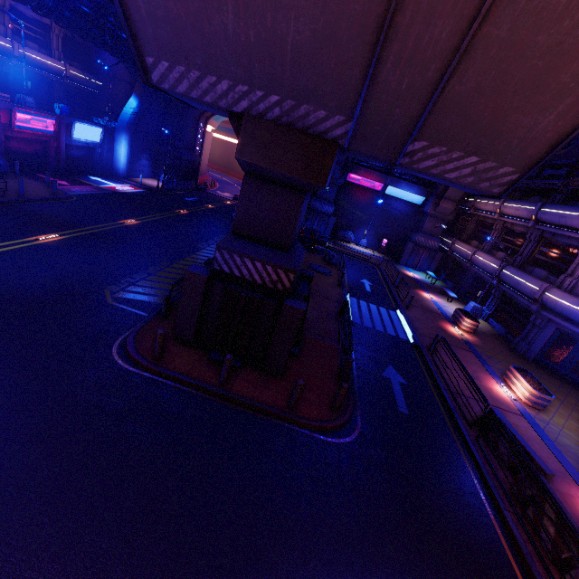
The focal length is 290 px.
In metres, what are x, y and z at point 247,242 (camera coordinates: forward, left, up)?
(9.36, 1.36, 1.51)

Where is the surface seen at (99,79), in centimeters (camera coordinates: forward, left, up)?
(3297, 2169, 2395)

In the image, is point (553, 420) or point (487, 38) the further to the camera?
point (553, 420)

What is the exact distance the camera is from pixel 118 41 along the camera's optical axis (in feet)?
72.1

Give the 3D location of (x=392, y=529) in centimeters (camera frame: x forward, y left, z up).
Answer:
(669, -237, -555)

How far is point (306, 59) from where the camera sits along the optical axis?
20.4 ft

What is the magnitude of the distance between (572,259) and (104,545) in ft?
82.3

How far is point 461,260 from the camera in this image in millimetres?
28984

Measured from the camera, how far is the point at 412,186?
33.6m

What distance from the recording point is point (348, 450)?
8305 mm

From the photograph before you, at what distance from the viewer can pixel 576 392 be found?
16219mm

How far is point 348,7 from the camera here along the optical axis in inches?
207

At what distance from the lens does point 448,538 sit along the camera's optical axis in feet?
22.6

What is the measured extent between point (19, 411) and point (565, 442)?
18133 millimetres

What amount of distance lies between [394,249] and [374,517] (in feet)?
113

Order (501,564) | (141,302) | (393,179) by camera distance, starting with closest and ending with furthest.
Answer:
(501,564), (141,302), (393,179)

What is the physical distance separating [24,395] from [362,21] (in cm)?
1090

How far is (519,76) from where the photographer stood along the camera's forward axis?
211 inches

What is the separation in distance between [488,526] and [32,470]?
10.7 meters

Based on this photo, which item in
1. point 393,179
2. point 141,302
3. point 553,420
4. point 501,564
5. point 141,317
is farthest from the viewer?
point 393,179

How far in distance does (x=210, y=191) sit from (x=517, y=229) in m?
37.1

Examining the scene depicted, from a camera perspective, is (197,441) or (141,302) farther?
(141,302)

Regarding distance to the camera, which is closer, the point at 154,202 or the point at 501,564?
the point at 501,564
